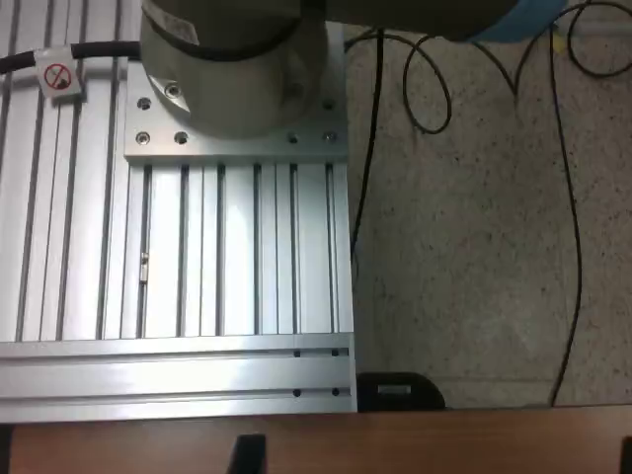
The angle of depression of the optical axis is 74 degrees.
